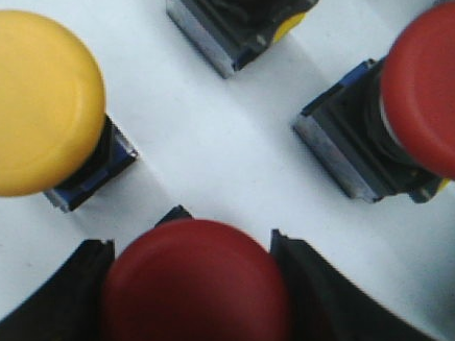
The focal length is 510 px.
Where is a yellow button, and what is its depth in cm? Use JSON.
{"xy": [8, 93], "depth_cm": 10.2}
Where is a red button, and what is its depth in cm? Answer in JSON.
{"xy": [196, 312], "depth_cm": 9.8}
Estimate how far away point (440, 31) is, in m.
0.104
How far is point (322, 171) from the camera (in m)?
0.177
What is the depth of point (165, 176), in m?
0.175
